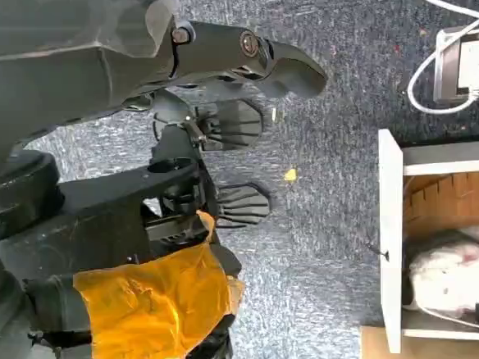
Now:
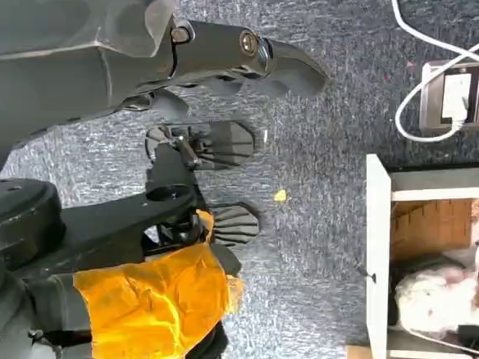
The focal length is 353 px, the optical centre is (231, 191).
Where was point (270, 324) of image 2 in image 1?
[283, 306]
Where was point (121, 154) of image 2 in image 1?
[130, 138]
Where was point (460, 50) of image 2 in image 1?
[478, 14]
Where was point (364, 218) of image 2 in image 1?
[377, 196]
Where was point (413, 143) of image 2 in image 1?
[428, 116]
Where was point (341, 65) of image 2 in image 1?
[350, 36]
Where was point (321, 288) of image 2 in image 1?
[334, 268]
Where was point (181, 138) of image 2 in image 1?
[188, 119]
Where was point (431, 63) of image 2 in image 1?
[445, 30]
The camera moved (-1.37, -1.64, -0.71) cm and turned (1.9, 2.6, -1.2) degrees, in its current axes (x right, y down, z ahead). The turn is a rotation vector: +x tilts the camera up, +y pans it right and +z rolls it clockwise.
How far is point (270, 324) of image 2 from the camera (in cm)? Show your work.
Match in image 1: (283, 306)
Lens distortion: small
With the camera's turn undone = (283, 306) rotated by (-1.9, -2.6, 1.2) degrees = (265, 319)
Shift in x = 265 − 270 = -5 px, too small to triangulate
Depth by eye ≈ 88.7 cm
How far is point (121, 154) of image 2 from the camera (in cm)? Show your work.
Match in image 1: (130, 138)
Lens distortion: small
With the camera's turn undone = (130, 138) rotated by (-1.9, -2.6, 1.2) degrees = (114, 147)
Shift in x = 114 − 121 = -7 px, too small to triangulate
Depth by eye ≈ 82.2 cm
